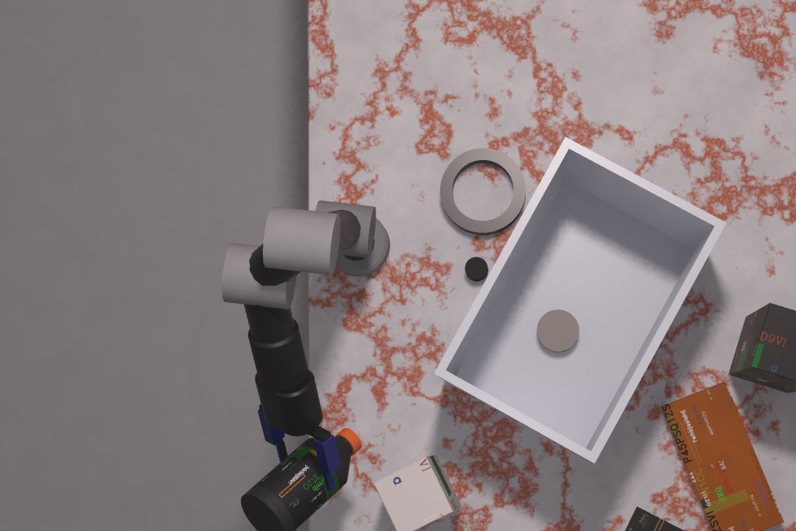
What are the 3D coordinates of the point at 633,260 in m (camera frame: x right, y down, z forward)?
(0.289, -0.007, 1.990)

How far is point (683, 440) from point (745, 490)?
9.3 cm

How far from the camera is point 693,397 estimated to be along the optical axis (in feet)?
6.374

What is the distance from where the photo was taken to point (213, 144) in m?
2.713

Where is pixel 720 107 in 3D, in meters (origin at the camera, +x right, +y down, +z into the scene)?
(0.399, -0.196, 2.004)

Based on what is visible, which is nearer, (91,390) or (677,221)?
(677,221)

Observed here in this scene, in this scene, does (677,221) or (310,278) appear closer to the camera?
(677,221)

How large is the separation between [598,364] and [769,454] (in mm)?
232

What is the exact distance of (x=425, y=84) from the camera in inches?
80.23

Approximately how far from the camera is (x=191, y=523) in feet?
8.686

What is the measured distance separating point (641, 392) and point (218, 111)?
40.96 inches

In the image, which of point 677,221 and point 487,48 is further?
point 487,48

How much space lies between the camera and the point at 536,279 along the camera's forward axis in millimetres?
1997

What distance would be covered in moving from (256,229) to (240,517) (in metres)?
0.474

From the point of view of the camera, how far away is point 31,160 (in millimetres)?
2736

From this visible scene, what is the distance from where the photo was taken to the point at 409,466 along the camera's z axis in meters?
1.790

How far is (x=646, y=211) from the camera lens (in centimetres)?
191.0
